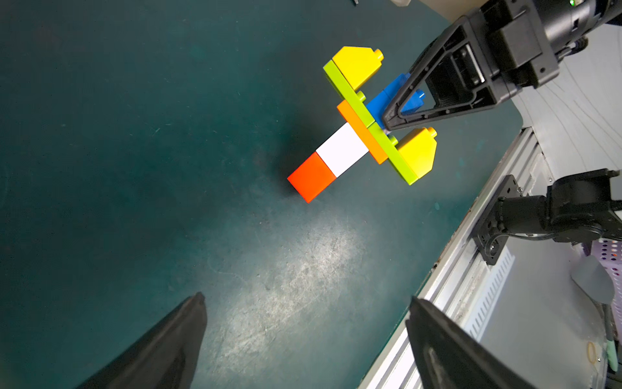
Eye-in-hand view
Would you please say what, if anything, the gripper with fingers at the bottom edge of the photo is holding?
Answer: Nothing
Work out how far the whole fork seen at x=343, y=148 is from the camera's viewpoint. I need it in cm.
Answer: 20.0 centimetres.
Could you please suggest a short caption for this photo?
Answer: Robot arm with colourful toy bricks
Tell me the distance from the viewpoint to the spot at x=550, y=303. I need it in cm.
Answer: 46.1 centimetres.
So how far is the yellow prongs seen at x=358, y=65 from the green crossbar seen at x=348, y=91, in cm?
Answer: 2.0 centimetres.
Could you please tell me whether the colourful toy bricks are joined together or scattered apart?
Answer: Joined together
